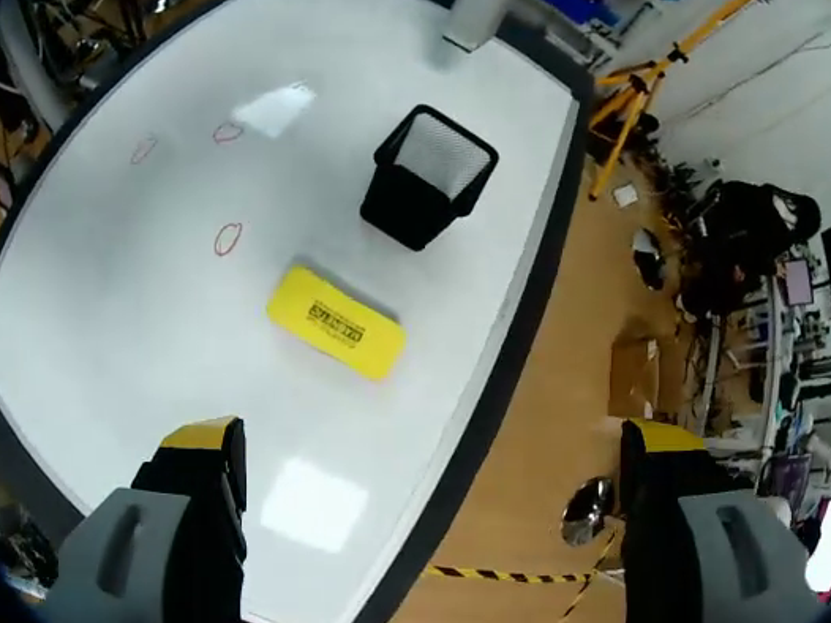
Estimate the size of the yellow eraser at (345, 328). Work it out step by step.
Real size ≈ 10.8 cm
Edge pixels: (278, 288), (395, 358)
Apparent size = √((395 - 278)² + (358 - 288)²) = 136 px
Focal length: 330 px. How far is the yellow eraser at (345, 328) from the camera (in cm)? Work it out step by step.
Depth = focal length × real size / apparent size = 330 × 10.8 / 136 = 26.2 cm
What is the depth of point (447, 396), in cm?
29.3
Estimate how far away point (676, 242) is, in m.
1.883
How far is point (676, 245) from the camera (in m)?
1.876
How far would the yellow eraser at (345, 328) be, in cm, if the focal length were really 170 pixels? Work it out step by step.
Depth = focal length × real size / apparent size = 170 × 10.8 / 136 = 13.5 cm
